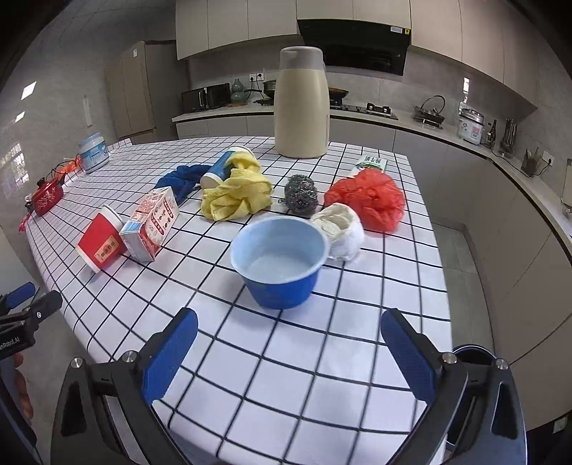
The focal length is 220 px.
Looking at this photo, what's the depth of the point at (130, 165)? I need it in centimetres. around 55.0 cm
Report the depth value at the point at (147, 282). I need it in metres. around 0.216 m
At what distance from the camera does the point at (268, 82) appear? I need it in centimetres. around 151.8 cm
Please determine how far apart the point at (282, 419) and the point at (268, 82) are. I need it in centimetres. around 210.4 cm
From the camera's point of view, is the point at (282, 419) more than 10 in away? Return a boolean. false
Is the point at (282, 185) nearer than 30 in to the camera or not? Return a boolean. true
